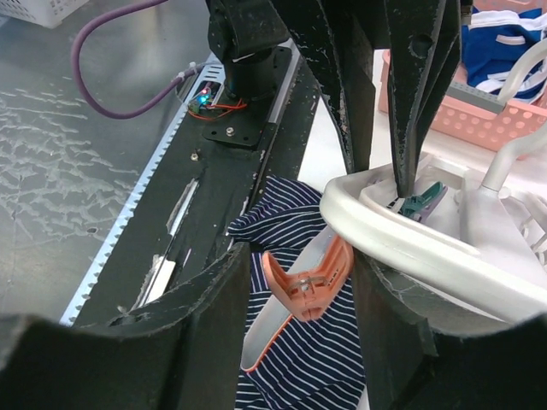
What depth does the camera see point x=500, y=277 at? Roughly is fine.
93 millimeters

Which has the larger distance to the camera, point x=379, y=292 or point x=280, y=177?
point x=280, y=177

How far away does point x=432, y=265 sit from the point where this was shot? Roughly is fine.
100 millimeters

Along the viewing direction, how far away is point x=263, y=202? Roughly is fine.
408 millimeters

Can you tell how far point x=119, y=304 is from the camera? Roughly is fine.
349 millimeters

Length of the straight line joining point x=280, y=177 and point x=163, y=123? Roughly is fine.
169 millimeters

how far away is point x=163, y=123 from the camera in this shot
Roughly is fine.
476 millimeters

